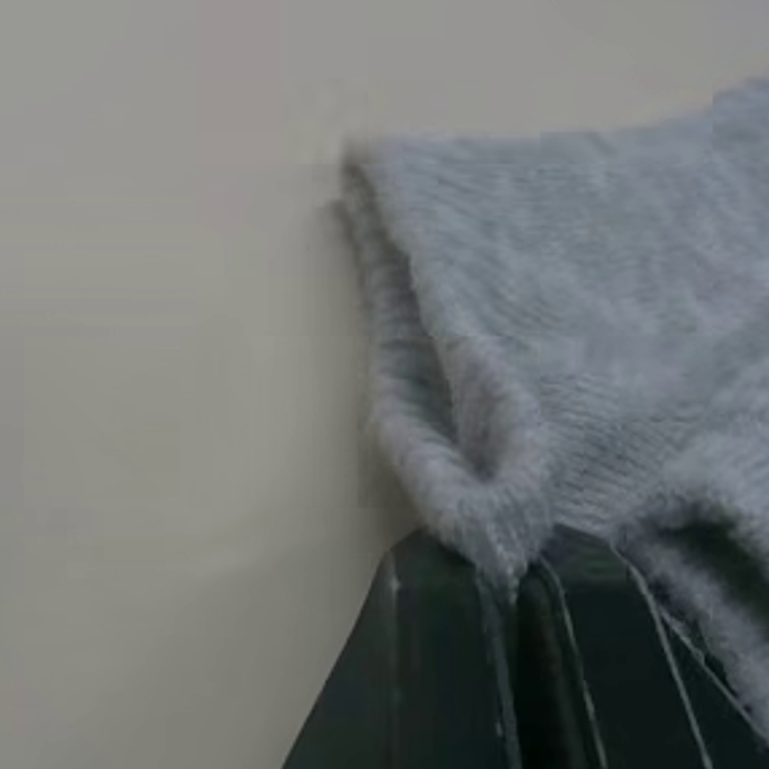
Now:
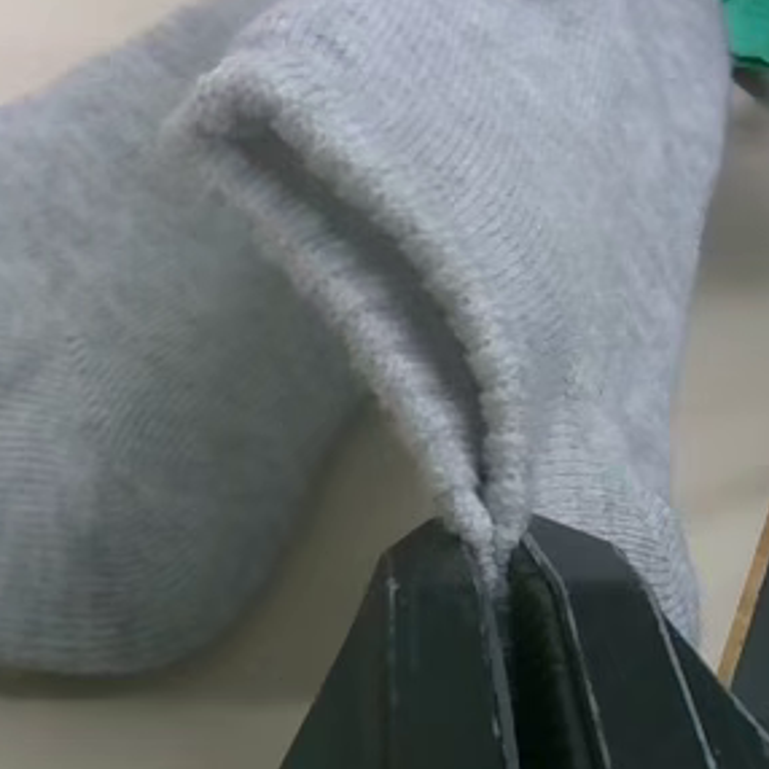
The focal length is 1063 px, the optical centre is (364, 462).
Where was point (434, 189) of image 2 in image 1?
moved
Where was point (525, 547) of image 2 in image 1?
on the gripper
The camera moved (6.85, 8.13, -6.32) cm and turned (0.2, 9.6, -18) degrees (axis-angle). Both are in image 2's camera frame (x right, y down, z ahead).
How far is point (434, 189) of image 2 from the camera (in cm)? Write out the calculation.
Match in image 1: it moved, so can't triangulate
Depth ≈ 9.4 cm
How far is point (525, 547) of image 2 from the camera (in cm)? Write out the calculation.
Match in image 1: it moves with the camera, so can't triangulate
Depth ≈ 8.3 cm
